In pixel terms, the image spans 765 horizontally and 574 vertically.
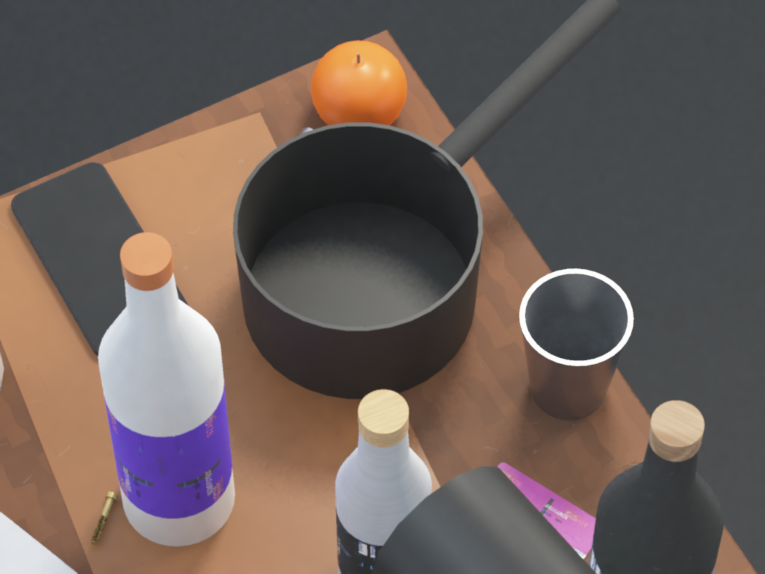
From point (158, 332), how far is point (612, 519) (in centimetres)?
29.3

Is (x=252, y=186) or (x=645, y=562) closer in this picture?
(x=645, y=562)

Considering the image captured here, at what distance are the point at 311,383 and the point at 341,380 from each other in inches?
1.03

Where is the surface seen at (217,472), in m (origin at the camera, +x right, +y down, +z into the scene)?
(-0.107, 0.121, 1.772)

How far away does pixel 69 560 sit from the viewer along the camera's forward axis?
71.73 inches

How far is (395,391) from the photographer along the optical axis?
1.887m

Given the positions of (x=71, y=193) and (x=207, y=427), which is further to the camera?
(x=71, y=193)

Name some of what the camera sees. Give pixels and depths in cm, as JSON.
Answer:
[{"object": "bottle", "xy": [660, 505], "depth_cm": 158.0}]

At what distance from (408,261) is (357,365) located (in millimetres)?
125

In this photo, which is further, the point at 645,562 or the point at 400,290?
the point at 400,290

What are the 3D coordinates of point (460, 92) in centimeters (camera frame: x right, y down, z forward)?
(9.0, -22.5, 315.8)

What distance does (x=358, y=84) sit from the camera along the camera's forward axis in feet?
6.422

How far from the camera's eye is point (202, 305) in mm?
1929

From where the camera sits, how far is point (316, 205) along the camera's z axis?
196.4cm

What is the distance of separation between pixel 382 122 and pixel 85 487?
1.141 ft

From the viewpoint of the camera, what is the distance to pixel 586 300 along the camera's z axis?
1.853 metres

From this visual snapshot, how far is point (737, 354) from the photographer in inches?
116.87

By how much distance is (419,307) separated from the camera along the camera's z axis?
192.3 cm
